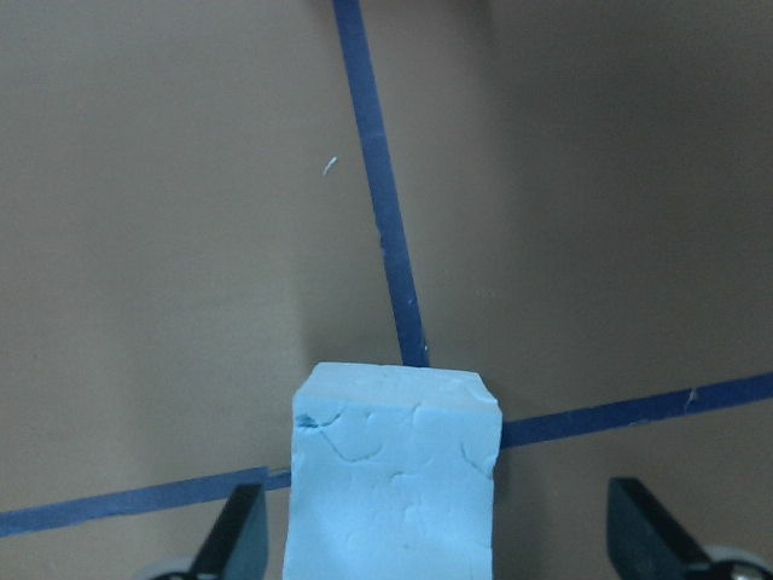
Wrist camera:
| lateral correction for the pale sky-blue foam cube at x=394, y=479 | left |
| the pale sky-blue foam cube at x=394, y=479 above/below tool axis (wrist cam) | up 0.6 centimeters |
